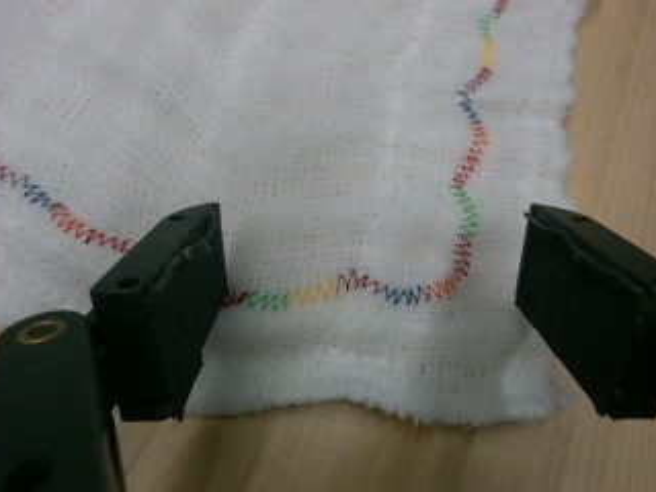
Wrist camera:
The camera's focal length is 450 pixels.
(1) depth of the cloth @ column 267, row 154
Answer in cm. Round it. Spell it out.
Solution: twelve centimetres
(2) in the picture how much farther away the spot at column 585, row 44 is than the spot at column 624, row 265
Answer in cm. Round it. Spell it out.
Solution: eight centimetres
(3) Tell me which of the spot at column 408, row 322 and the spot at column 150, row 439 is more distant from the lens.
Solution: the spot at column 408, row 322
